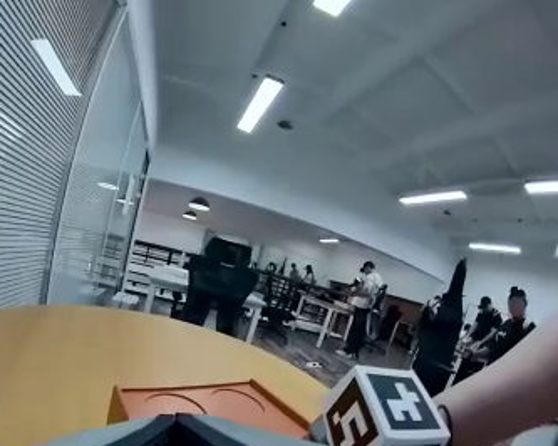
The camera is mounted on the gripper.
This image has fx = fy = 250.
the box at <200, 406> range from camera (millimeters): 257
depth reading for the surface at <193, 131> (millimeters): 4390
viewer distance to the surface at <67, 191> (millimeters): 1011
